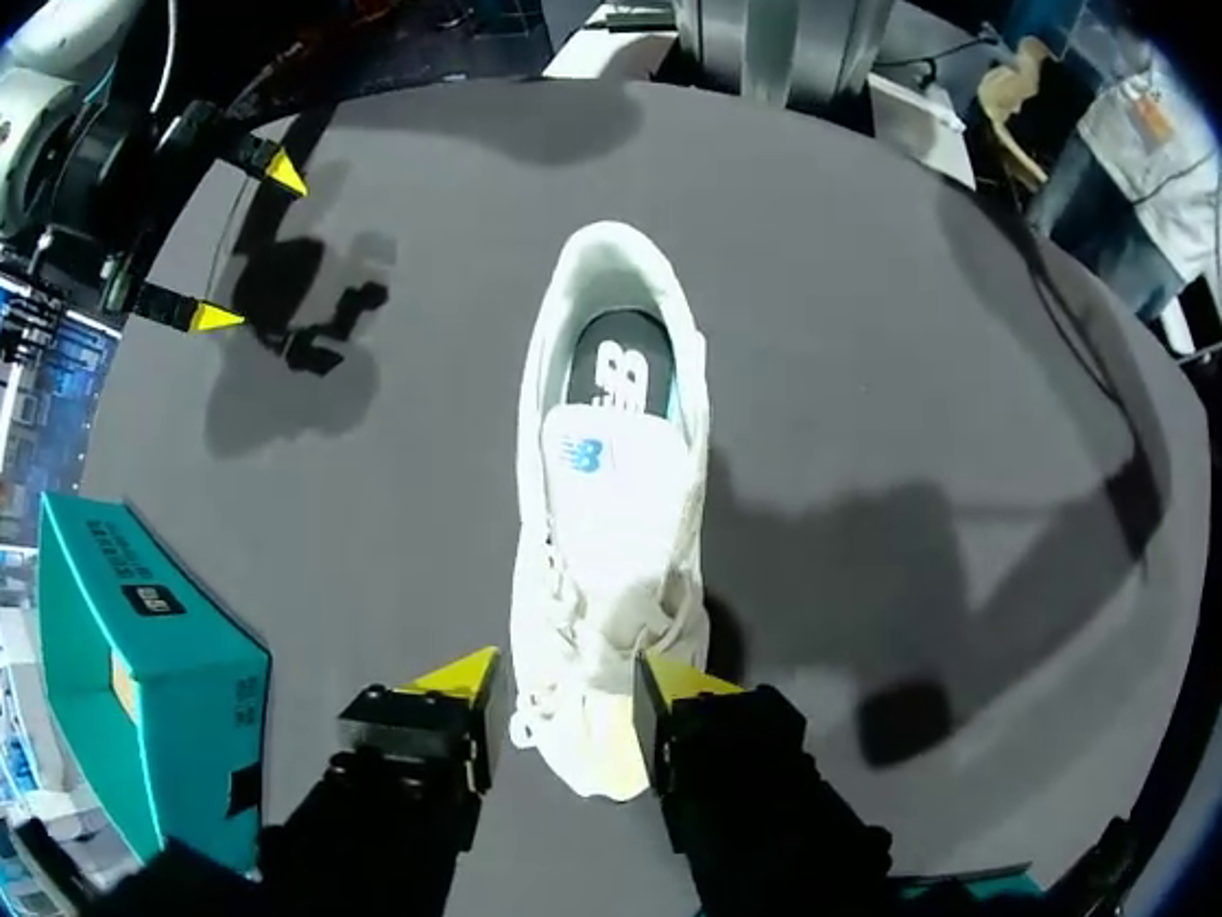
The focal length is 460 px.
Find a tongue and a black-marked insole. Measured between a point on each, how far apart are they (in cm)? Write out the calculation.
Tongue: pixel (614, 463), depth ~ 19.3 cm
Black-marked insole: pixel (623, 356), depth ~ 24.3 cm
Gap across the image ~ 6.1 cm
Depth gap = 24.3 - 19.3 = 5.0 cm
Total distance = sqrt(gap across the image**2 + depth gap**2) = sqrt(6.1**2 + 5.0**2) = 7.9 cm
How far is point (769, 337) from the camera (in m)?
0.275
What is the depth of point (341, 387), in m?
0.323
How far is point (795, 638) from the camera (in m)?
0.249
